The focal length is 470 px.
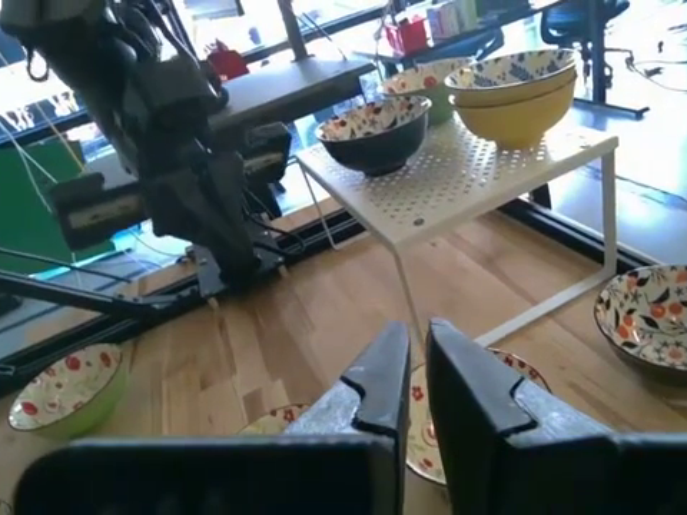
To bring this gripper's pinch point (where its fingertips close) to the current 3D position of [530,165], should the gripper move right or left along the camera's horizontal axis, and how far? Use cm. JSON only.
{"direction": "right", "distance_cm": 14.8}

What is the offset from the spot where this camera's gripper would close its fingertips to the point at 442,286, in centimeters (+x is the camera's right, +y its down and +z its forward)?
(10.2, 1.6, 44.3)

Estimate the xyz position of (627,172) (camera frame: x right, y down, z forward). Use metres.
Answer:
(1.451, -0.436, 2.264)

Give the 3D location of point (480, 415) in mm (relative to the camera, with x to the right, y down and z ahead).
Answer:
(20, 23, 65)

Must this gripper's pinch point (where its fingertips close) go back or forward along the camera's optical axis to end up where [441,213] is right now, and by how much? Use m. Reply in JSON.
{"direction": "forward", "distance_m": 0.270}

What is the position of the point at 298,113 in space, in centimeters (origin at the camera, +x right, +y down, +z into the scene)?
(-10.2, -33.3, 108.4)

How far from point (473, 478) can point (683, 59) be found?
4278 millimetres

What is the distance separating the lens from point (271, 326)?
593mm

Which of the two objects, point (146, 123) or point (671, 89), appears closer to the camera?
point (146, 123)

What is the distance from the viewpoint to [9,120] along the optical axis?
3014 mm

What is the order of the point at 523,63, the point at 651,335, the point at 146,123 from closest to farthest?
the point at 146,123
the point at 651,335
the point at 523,63

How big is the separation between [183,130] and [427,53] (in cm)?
212.5

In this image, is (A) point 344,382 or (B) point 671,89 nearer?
(A) point 344,382

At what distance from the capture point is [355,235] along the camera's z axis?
727 mm

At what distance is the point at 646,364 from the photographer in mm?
321

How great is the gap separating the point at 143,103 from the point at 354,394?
307 mm

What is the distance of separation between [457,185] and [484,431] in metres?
0.37

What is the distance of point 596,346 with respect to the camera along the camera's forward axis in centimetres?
40.7

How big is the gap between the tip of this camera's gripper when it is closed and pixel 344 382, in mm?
39

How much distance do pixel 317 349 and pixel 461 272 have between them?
0.650ft

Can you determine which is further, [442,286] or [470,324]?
[442,286]

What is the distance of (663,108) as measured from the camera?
8.966 feet

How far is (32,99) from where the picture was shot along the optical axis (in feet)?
9.86

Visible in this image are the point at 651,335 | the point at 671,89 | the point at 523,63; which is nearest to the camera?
the point at 651,335

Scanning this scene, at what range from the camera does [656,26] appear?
137.09 inches

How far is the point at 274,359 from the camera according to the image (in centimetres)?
53.7

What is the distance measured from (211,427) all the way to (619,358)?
39.4 cm
